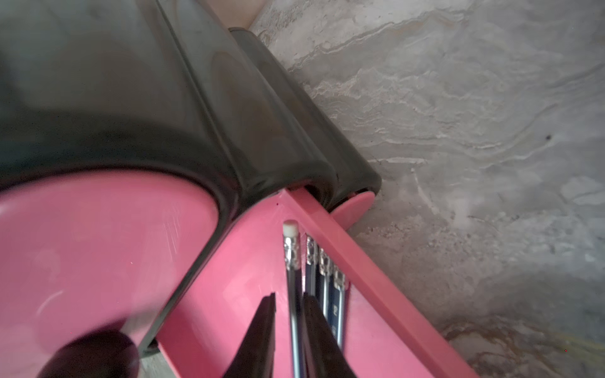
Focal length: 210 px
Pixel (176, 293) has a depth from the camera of 10 centimetres.
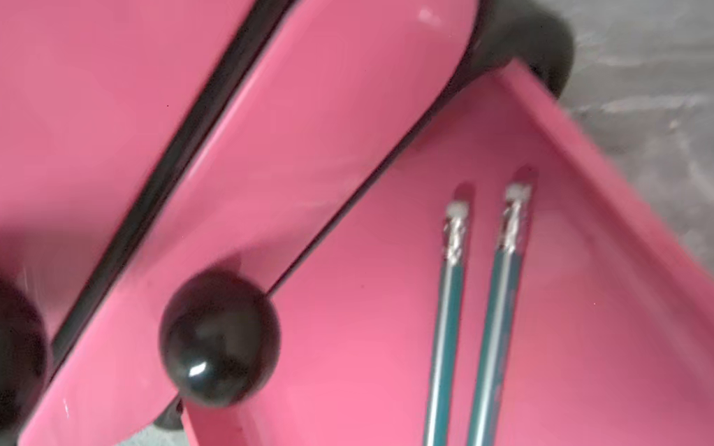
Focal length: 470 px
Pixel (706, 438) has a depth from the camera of 13 centimetres.
